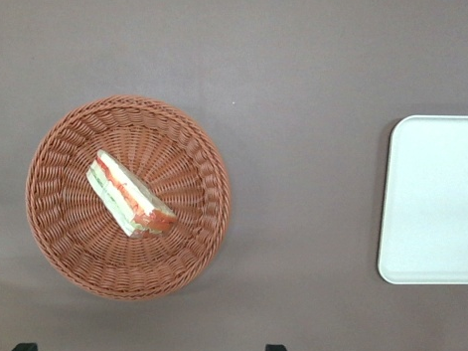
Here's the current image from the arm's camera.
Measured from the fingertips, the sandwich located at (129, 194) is 35.5 cm away.
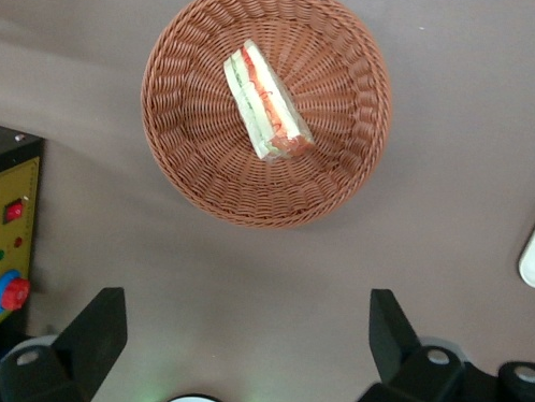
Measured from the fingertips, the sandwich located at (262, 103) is 30.5 cm away.
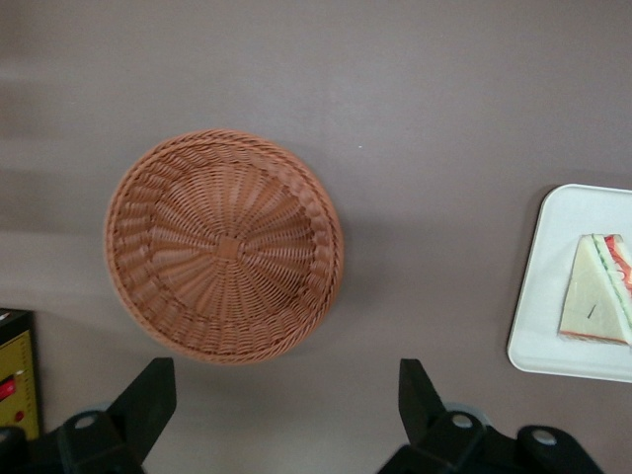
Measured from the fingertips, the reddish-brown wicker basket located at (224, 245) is 36.5 cm away.
